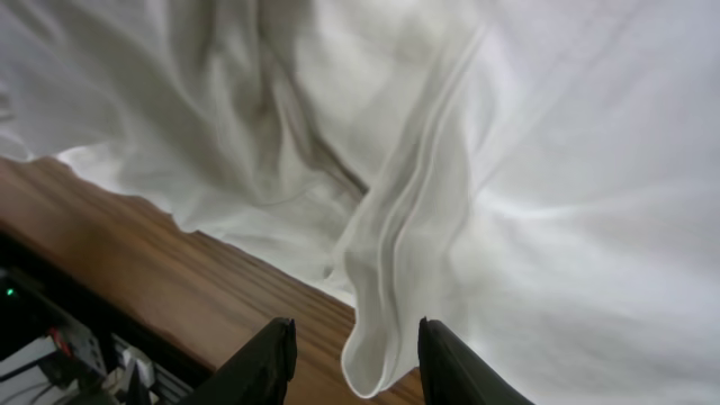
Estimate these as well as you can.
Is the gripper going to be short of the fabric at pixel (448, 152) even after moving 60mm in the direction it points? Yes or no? no
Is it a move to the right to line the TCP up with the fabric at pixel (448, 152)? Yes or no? yes
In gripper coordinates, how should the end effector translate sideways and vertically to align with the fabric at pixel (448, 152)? right: 31mm and up: 34mm
